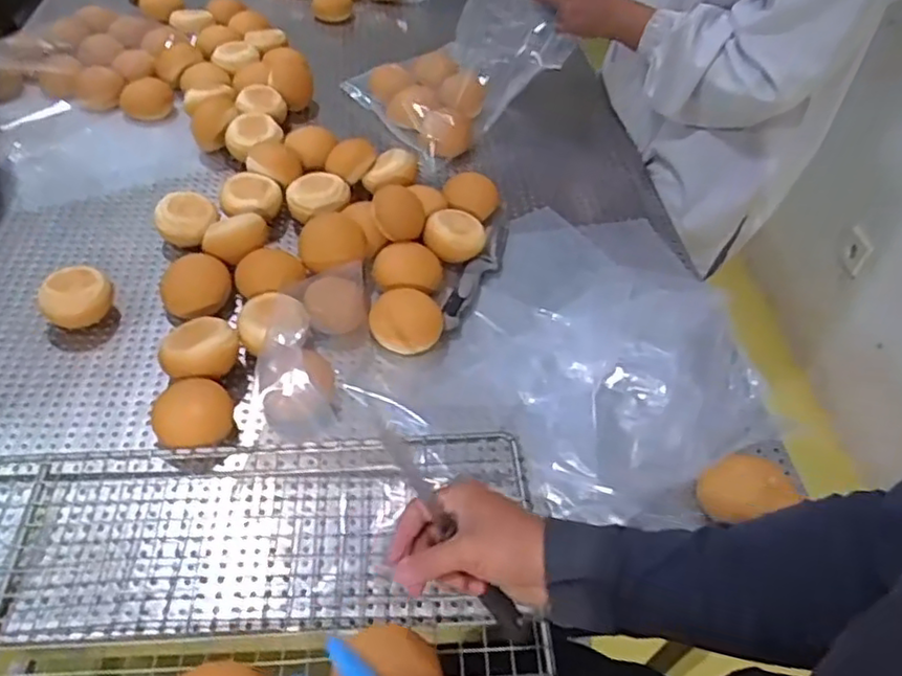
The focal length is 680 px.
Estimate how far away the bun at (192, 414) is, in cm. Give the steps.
Opposite edges: (150, 414), (233, 414)
Actual size ≈ 8.2 cm
Apparent size = 233 - 150 = 83 px
Depth = focal length * actual size / apparent size = 680 * 8.2 / 83 = 67.2 cm
